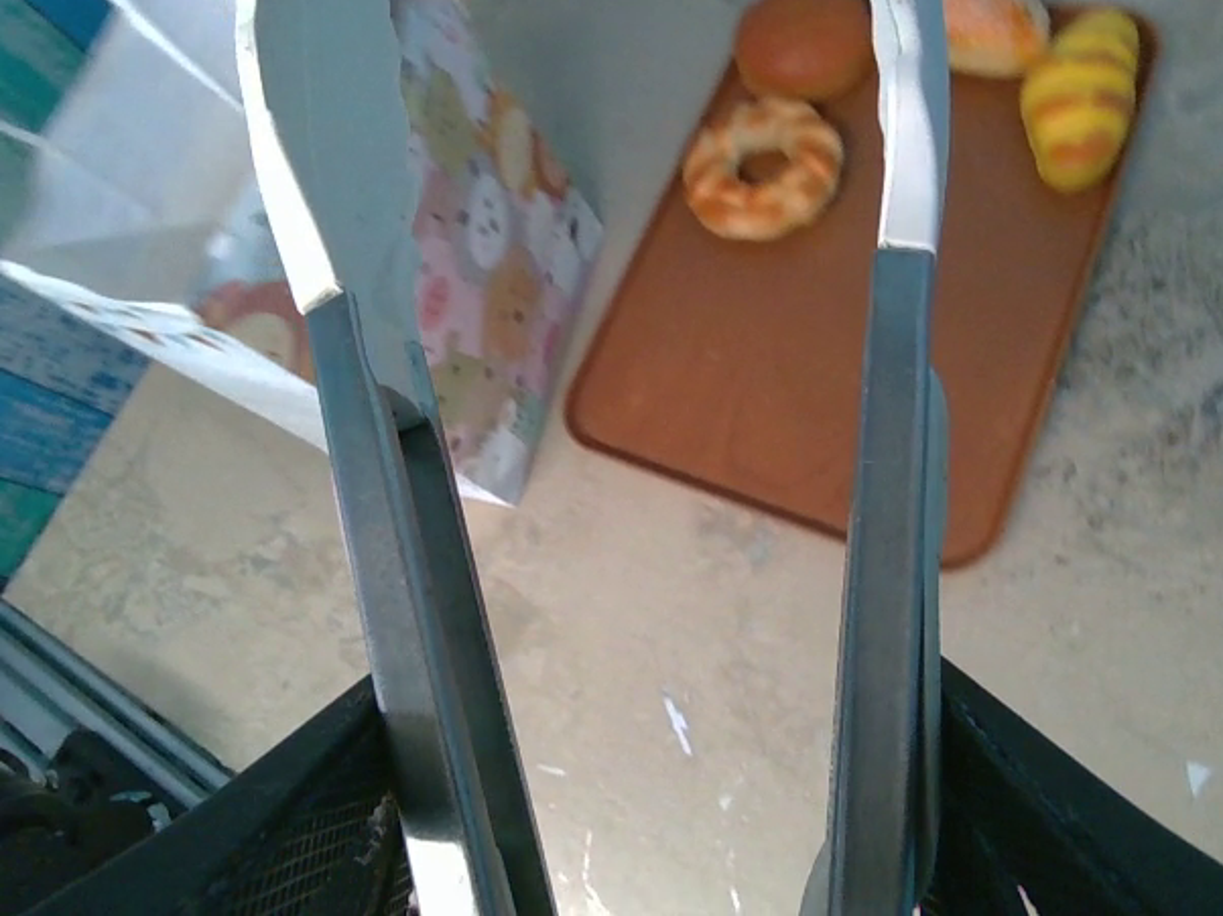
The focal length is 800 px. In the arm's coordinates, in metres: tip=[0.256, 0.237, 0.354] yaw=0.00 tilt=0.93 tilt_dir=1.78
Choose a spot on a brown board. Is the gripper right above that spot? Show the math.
Brown board: pixel (720, 372)
Spot straight below the gripper: (859, 754)
Offset right in the image ≈ -0.061 m
Offset up in the image ≈ 0.220 m
Image right, in the arm's axes = (cos(yaw), sin(yaw)) = (cos(0.00), sin(0.00)) = (1.000, 0.000)
Image up, in the arm's axes = (-sin(yaw), cos(yaw)) = (0.000, 1.000)
Move = offset right × image right + offset up × image up = -0.061 × (1.000, 0.000) + 0.220 × (0.000, 1.000) = (-0.061, 0.220) m
Target = tip + move = (0.256, 0.237) + (-0.061, 0.220) = (0.195, 0.457) m
Distance to move = √((-0.061)² + 0.220²) = 0.228 m
Lined up (within 0.02 m)? 0.228 ≥ 0.02, so no
